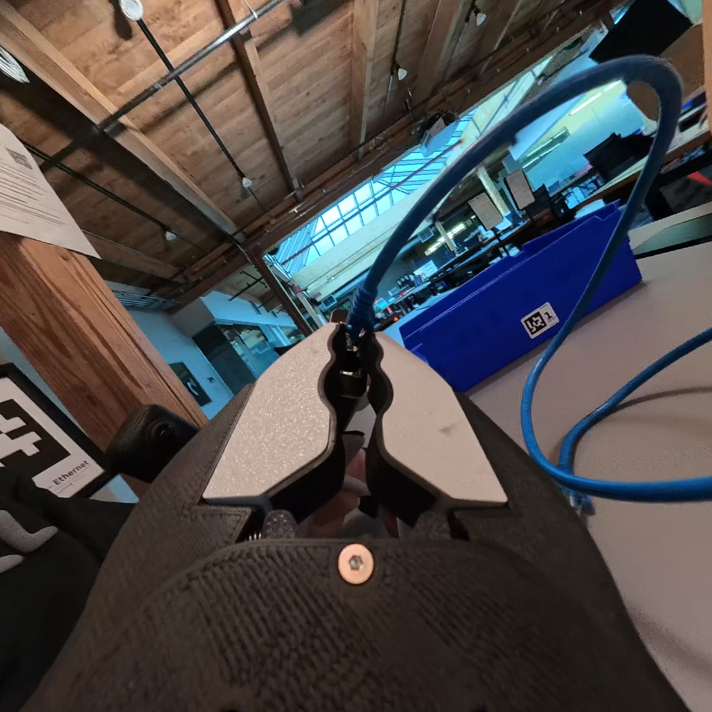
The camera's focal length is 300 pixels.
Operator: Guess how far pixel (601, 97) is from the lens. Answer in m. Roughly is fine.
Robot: 4.7 m.
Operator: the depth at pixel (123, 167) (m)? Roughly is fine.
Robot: 3.0 m.
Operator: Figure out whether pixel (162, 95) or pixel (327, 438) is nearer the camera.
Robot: Pixel (327, 438).
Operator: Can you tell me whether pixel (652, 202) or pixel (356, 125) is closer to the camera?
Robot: Pixel (652, 202).
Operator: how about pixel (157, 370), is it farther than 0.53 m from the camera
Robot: Yes.
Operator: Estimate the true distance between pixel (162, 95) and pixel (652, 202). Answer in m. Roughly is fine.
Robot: 3.8 m.
